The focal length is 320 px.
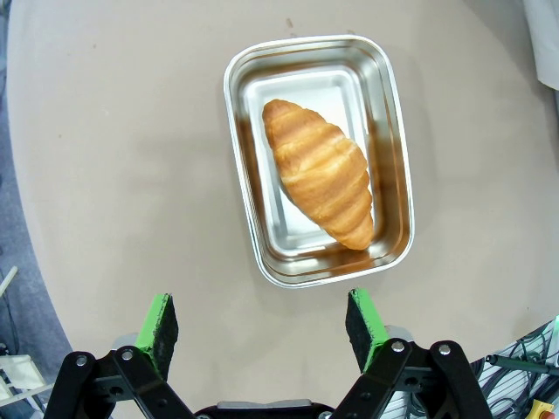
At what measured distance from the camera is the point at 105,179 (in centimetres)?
27.6

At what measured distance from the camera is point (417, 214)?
11.70 inches

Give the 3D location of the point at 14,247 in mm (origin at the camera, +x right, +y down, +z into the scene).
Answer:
(-1339, 169, 1194)

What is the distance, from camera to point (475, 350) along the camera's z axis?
0.341 metres

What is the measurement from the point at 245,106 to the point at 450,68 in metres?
0.213

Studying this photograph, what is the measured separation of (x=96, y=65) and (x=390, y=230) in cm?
32.7

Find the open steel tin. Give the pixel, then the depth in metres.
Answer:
[395, 148], 0.252 metres

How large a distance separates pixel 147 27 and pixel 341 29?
186mm

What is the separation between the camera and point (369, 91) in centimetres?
26.5

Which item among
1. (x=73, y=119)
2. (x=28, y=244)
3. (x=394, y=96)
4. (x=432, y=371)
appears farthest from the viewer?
(x=28, y=244)

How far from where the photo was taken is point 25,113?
0.255 meters

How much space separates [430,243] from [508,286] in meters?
0.153

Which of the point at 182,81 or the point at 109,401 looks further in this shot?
the point at 182,81

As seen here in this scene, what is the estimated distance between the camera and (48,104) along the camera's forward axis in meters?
0.256

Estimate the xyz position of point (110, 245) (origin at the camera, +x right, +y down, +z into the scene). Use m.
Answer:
(-0.170, 0.032, 0.288)

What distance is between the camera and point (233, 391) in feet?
1.077

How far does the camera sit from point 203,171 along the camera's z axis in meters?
0.280

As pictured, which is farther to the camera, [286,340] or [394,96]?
[286,340]
